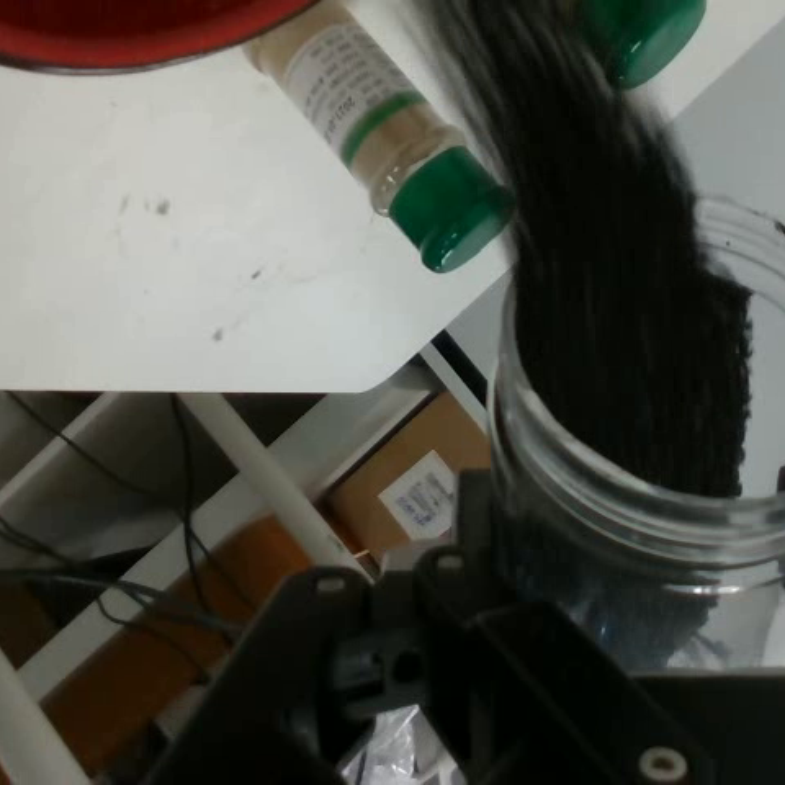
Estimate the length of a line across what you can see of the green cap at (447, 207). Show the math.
True size ≈ 3.3 cm
Edge pixels: (416, 172), (483, 247)
Size in pixels = √((483 - 416)² + (247 - 172)²) = 101 px
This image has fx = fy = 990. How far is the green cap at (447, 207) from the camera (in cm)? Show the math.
Depth = focal length × true size / size in pixels = 990 × 3.3 / 101 = 32.3 cm
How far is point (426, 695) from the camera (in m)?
0.136
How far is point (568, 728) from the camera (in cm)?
9.6
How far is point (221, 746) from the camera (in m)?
0.103
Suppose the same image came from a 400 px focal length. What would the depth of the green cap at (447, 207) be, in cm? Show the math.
Depth = focal length × true size / size in pixels = 400 × 3.3 / 101 = 13.1 cm
